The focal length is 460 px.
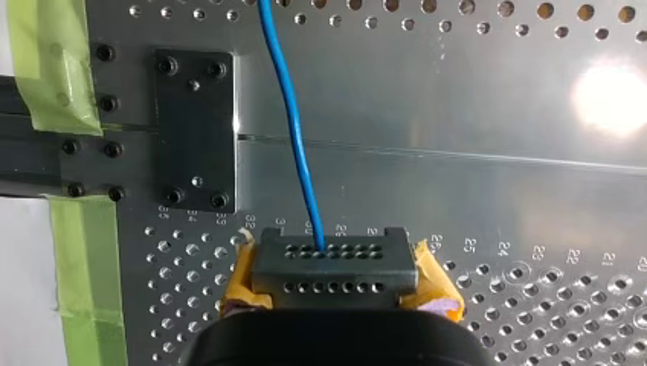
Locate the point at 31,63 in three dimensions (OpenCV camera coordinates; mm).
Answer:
(-183, -82, 286)

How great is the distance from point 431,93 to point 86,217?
24.3cm

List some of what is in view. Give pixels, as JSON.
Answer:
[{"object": "blue cable", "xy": [295, 130]}]

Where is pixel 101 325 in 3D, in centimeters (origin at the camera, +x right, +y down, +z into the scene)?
(-16.7, 9.7, 34.3)

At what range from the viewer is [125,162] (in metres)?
0.302

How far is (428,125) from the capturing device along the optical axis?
0.873 feet

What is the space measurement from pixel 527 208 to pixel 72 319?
0.329 meters

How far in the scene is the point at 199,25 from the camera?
26.9cm

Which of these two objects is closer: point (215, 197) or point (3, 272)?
point (215, 197)

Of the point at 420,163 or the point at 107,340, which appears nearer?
the point at 420,163

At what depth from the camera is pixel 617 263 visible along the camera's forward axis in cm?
27.2

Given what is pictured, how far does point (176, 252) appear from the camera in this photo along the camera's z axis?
315 mm

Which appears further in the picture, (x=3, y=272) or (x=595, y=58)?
(x=3, y=272)

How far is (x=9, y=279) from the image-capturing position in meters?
0.344

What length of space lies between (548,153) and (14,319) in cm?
39.6

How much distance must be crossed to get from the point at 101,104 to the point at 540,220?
278mm

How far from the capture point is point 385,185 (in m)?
0.280

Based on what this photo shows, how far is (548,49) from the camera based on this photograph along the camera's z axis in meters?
0.245
